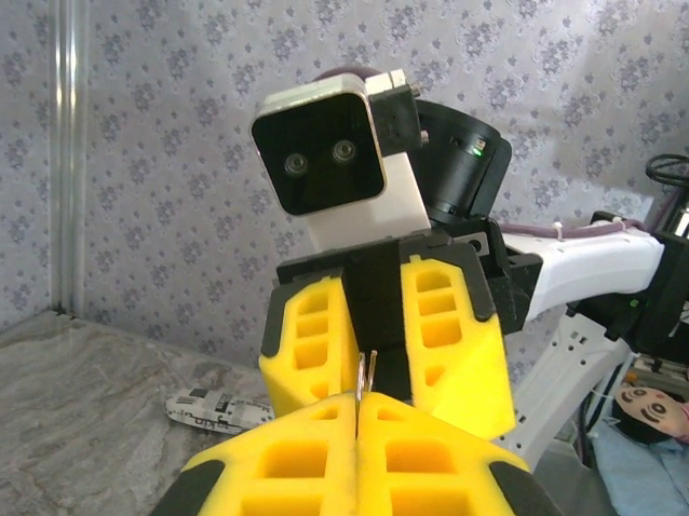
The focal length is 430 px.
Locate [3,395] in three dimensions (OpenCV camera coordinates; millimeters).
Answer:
(-477, 193, 593)

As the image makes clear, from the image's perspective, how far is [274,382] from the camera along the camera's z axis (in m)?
0.118

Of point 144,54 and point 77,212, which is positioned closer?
point 144,54

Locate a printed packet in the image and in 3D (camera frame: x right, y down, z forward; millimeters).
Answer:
[219,406], at (-179, 213, 609)

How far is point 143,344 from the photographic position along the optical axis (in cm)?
76.9

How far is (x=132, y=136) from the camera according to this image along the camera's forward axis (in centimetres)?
75.5

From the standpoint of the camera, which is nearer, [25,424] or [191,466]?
[191,466]

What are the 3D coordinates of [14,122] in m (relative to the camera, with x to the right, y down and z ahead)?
(-0.523, -0.215, 0.671)

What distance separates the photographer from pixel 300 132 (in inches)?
5.95

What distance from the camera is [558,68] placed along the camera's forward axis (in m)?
0.621

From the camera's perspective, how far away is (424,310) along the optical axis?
0.130 meters

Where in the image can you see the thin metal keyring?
(362,376)

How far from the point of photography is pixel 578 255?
1.090 ft

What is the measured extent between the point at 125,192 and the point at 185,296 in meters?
0.223

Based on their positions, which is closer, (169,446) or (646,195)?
(169,446)

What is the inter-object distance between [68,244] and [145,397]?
37.2 cm

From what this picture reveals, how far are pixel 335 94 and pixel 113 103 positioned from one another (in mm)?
752

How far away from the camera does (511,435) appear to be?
1.459ft

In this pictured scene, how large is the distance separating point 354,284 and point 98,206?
79.8 centimetres
